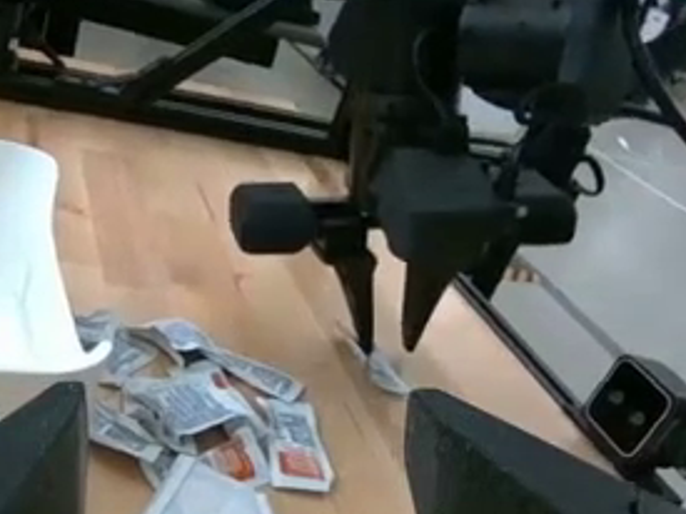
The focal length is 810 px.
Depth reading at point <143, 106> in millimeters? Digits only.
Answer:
737
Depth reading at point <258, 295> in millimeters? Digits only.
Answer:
515
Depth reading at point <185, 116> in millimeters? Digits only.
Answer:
754
